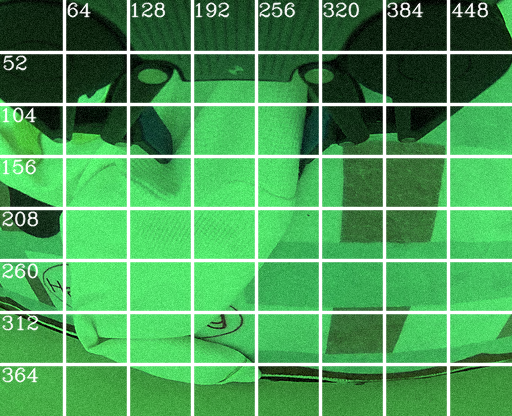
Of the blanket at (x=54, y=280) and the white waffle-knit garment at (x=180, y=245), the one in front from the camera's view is the white waffle-knit garment.
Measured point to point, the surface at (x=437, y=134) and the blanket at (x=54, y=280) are 40.8 cm apart.
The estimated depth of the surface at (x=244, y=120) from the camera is 14.3 cm.
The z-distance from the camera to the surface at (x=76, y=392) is 23.3 cm.
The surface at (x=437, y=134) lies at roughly 14.6 cm from the camera.
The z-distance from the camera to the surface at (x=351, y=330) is 22.7 cm.
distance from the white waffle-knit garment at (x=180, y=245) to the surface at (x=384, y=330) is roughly 18.9 cm
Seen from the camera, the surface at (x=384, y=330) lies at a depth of 22.1 cm.
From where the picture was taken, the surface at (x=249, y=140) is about 14.6 cm away.
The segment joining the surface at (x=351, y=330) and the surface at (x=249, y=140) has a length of 18.6 cm.
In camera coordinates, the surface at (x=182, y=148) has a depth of 14.9 cm.
